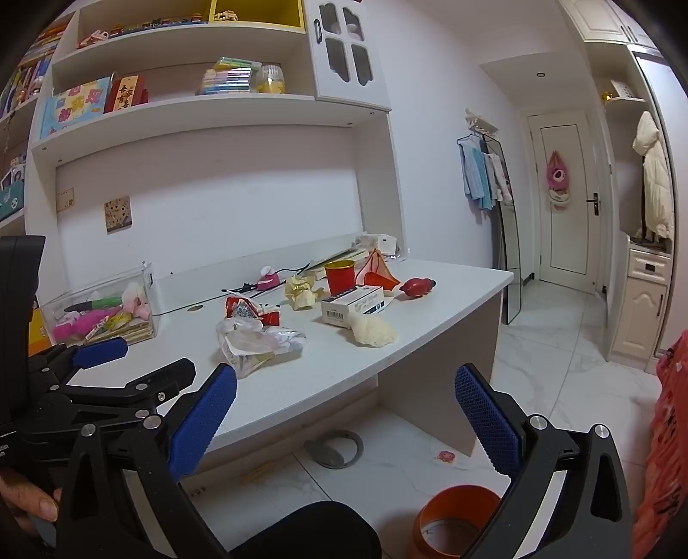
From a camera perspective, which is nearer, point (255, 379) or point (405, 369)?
point (255, 379)

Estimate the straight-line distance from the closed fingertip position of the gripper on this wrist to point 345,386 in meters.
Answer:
0.189

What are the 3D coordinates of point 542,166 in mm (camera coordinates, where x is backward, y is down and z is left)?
(-2103, -1407, -2244)

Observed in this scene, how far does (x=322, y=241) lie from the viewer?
3.019ft

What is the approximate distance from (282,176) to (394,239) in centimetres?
44.3

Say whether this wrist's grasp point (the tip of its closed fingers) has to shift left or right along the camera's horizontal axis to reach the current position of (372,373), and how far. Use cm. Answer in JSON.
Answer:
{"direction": "right", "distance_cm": 3.6}

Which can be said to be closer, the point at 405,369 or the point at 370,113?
the point at 370,113

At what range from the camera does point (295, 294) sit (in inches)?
22.77

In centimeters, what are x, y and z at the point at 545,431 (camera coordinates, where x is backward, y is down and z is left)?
(-6.0, 4.7, -6.8)

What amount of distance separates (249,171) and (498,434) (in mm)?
872

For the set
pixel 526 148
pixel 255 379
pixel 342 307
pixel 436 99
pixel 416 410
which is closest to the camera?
pixel 255 379

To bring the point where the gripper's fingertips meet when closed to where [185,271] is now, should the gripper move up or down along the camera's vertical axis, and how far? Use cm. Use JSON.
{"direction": "up", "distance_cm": 9.5}

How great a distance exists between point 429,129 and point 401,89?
277 millimetres

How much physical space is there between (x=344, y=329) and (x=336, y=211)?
63.8 cm

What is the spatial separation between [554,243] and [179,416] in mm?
3359

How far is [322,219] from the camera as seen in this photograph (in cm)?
93.0

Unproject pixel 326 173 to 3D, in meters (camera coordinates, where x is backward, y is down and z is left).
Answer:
(-0.904, -0.431, 0.061)

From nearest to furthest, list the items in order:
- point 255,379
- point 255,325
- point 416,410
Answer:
point 255,379, point 255,325, point 416,410

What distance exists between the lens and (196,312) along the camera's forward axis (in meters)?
0.625

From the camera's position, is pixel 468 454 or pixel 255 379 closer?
pixel 255 379

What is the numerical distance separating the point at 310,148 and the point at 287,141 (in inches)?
3.59

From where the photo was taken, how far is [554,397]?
942 millimetres

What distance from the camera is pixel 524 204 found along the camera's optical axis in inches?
87.96

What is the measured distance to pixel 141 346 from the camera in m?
0.443

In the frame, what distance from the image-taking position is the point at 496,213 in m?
1.679

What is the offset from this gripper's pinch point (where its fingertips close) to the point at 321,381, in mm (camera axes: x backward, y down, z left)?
(-173, 70, 26)

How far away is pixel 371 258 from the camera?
62.0cm
